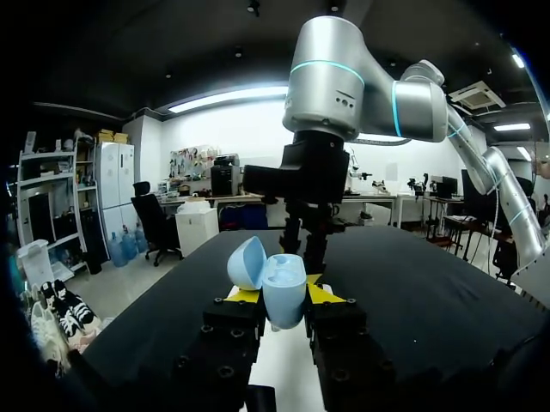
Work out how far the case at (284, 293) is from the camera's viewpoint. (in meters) Somewhere near 0.092 m.
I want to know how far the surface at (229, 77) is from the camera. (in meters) 2.268 m or so.
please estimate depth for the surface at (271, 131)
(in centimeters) Somewhere near 291.7 cm.
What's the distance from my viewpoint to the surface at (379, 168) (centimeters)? Roughly 284.5 cm.
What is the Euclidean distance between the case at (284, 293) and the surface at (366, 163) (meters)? About 3.225 m.
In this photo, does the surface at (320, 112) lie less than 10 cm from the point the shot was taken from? nope
